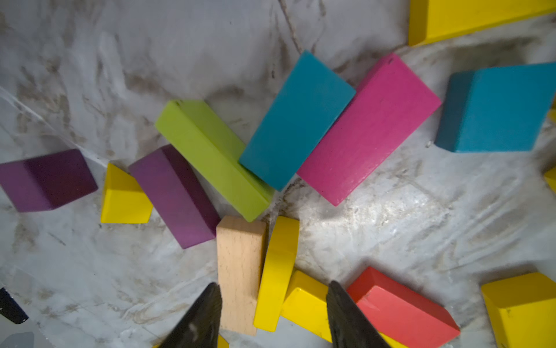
> Does reaching the small yellow block located at (441,19) mean moving the hand left or right?
Right.
> Tell me the gap between the fingertips and the red block located at (402,314). Don't use digits.
Eight centimetres.
> Checking: how far is the small yellow block located at (441,19) from my camera right now? Don't use digits.
Seven centimetres.
